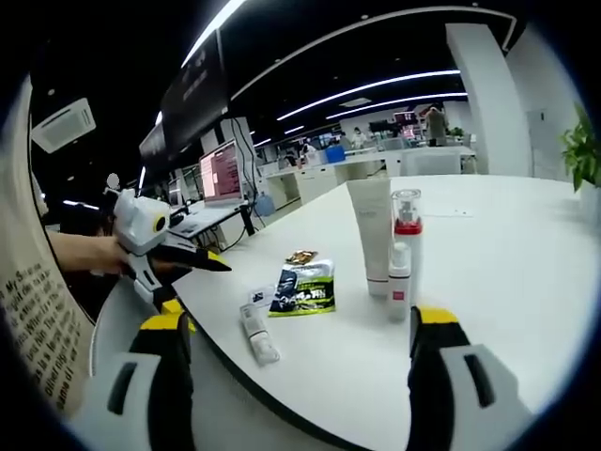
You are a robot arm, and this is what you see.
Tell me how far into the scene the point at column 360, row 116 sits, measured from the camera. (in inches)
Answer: 186.4 inches
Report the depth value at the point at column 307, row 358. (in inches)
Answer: 8.5 inches
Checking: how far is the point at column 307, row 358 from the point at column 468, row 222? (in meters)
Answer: 0.504 meters
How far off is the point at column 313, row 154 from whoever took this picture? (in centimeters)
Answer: 309.1 centimeters
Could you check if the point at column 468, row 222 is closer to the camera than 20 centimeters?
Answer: No
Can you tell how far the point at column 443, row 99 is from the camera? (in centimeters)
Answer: 361.8 centimeters
